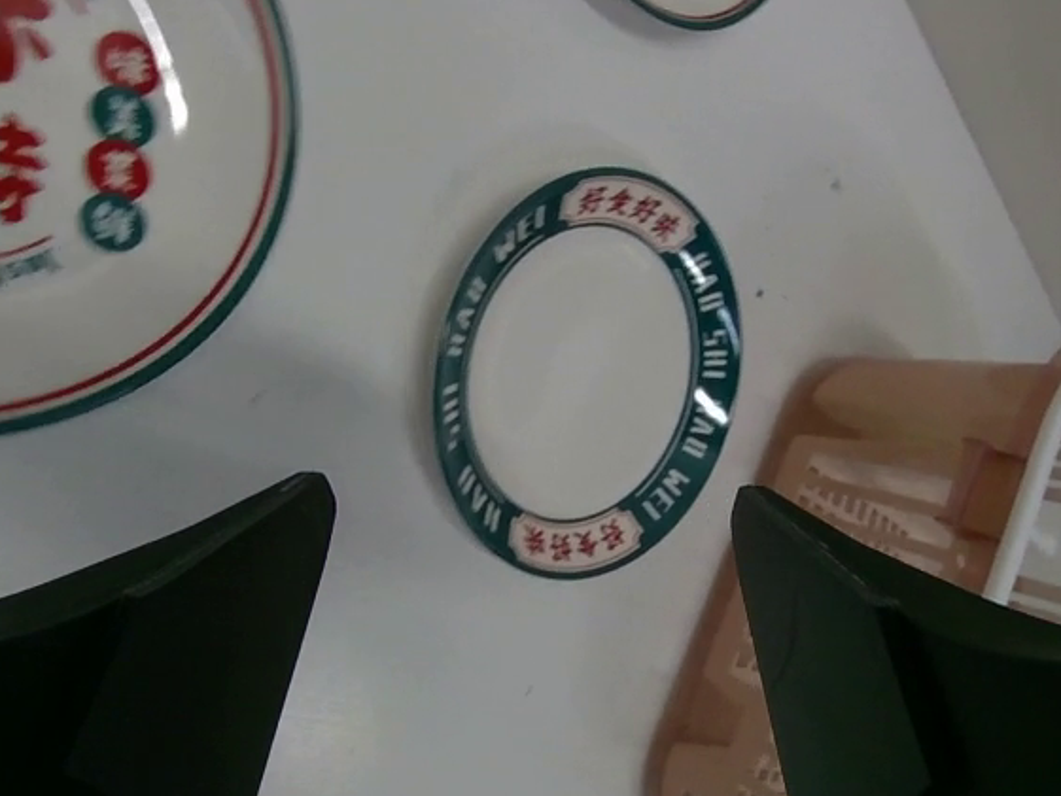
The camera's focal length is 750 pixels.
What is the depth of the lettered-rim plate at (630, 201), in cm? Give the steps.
Physical size ≈ 19.4 cm
Opposite edges: (542, 575), (630, 171)
Apparent size = √((630 − 542)² + (575 − 171)²) = 413 px
Distance from the camera = focal length × physical size ÷ apparent size = 750 × 19.4 ÷ 413 = 35.2 cm
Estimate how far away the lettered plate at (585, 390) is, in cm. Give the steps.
Physical size ≈ 19.4 cm
Opposite edges: (544, 573), (629, 170)
Apparent size = √((629 − 544)² + (573 − 170)²) = 412 px
Distance from the camera = focal length × physical size ÷ apparent size = 750 × 19.4 ÷ 412 = 35.3 cm
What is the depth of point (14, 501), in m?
0.232
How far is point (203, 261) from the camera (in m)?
0.242
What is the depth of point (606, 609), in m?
0.419
